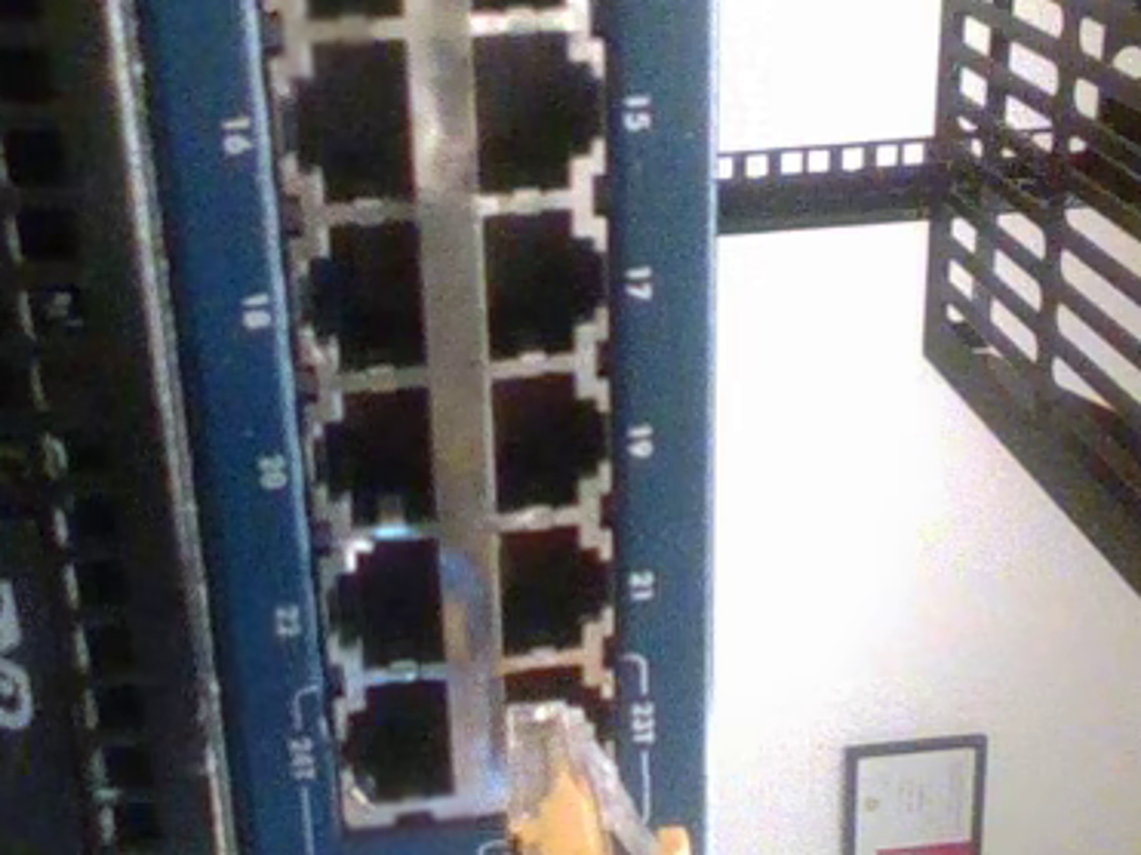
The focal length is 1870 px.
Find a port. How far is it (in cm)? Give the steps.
Location: (548, 275)
Edge pixels: (541, 213), (550, 351)
Size in pixels = sqrt((550 - 541)^2 + (351 - 213)^2) = 138 px
True size ≈ 1.2 cm
Distance from the camera = focal length * true size / size in pixels = 1870 * 1.2 / 138 = 16.3 cm
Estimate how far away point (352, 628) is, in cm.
16.6
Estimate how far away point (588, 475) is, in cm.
16.3
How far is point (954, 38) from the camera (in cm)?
59.0
